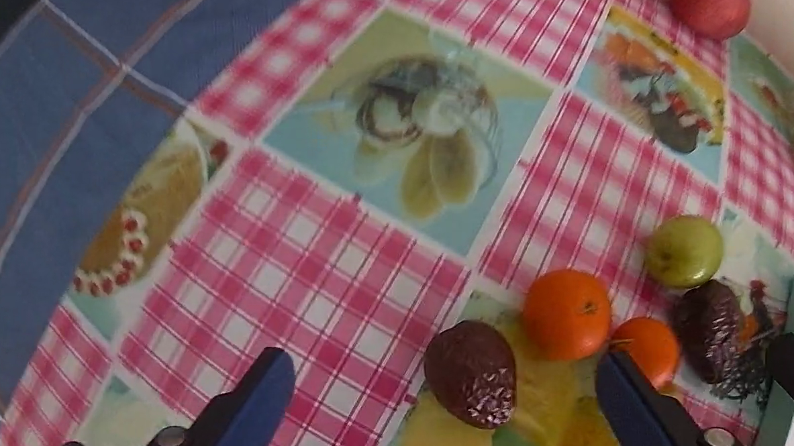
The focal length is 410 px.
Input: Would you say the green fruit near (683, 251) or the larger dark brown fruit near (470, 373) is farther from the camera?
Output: the green fruit
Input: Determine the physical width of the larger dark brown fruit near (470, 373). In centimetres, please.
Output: about 3.2 centimetres
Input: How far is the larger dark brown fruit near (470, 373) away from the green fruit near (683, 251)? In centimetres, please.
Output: about 11.3 centimetres
